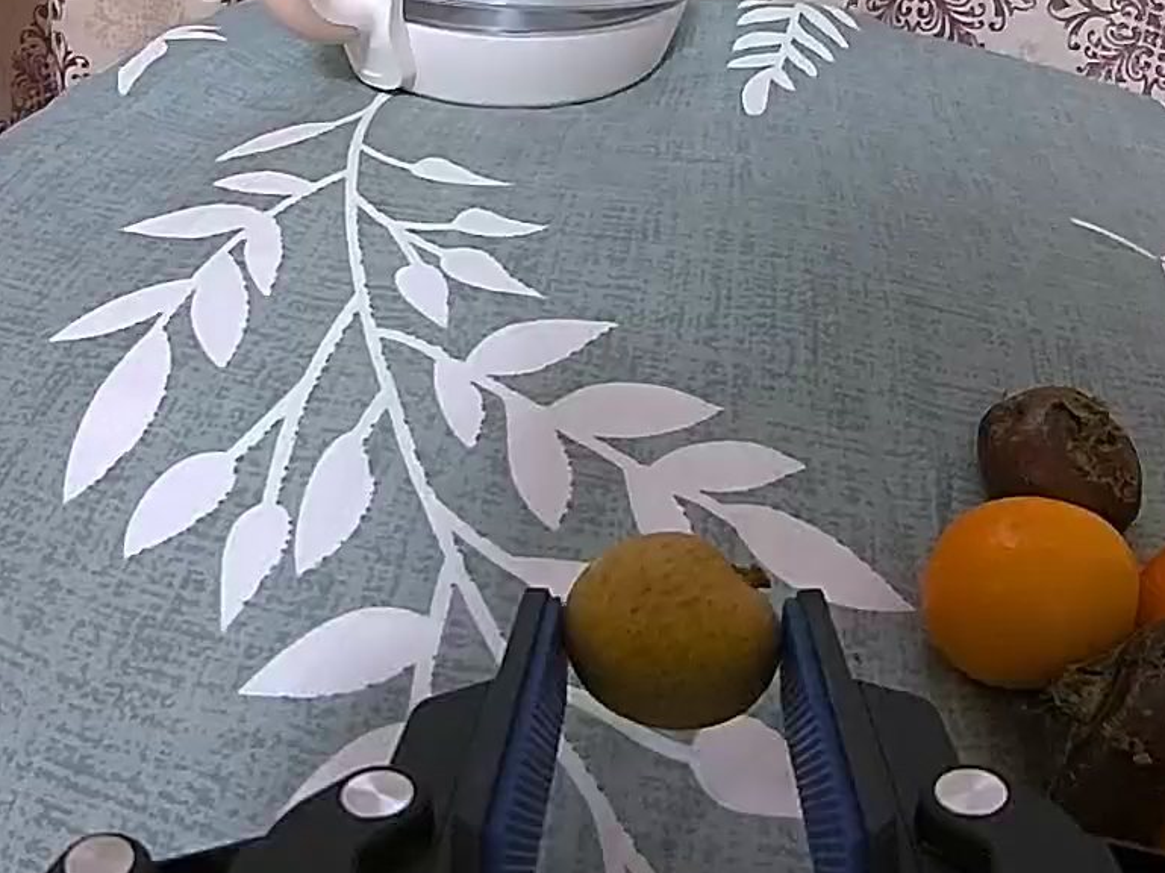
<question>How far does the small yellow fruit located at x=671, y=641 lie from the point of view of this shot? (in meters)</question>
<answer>0.113 meters</answer>
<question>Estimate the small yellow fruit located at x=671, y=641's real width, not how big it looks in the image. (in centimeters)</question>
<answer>2.8 centimeters</answer>
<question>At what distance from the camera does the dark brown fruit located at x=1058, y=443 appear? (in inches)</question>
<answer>7.9 inches</answer>
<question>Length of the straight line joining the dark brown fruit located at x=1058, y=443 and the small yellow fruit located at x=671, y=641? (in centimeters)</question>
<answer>12.5 centimeters</answer>
